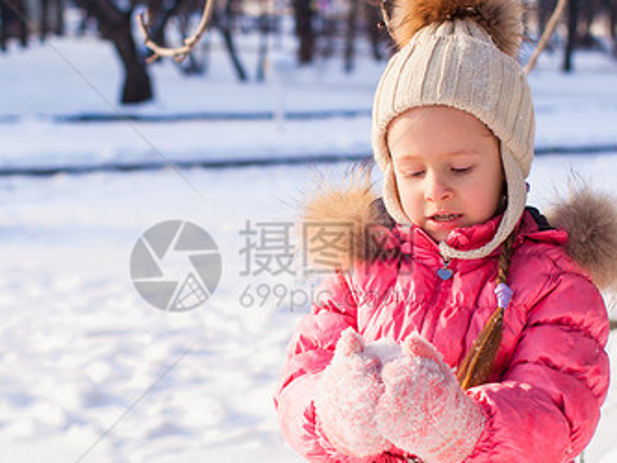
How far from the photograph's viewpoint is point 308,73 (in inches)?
1294

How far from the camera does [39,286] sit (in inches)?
277

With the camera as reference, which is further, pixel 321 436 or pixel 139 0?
pixel 139 0

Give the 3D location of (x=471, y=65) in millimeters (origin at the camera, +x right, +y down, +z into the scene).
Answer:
(265, -269, 2184)

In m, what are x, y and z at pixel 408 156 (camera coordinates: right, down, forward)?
(0.17, -0.13, 2.26)

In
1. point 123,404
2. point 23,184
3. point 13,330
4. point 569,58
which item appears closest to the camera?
point 123,404

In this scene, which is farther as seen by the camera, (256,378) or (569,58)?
(569,58)

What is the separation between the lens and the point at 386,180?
233cm

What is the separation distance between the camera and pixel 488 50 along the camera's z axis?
221cm

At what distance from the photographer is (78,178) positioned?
13.0 meters

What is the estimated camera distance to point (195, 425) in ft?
14.8

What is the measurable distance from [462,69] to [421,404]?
57 cm

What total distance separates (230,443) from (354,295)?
1972mm

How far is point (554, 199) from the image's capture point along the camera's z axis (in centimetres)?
244

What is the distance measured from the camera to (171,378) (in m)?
5.12

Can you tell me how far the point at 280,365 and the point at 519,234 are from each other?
119 inches

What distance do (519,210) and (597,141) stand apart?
1492 centimetres

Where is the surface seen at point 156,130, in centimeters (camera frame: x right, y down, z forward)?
(-217, -144, 1901)

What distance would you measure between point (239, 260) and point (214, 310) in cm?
218

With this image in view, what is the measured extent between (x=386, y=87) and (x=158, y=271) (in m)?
1.00

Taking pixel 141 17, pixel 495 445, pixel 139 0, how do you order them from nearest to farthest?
pixel 495 445 → pixel 141 17 → pixel 139 0

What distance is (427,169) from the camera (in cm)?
225
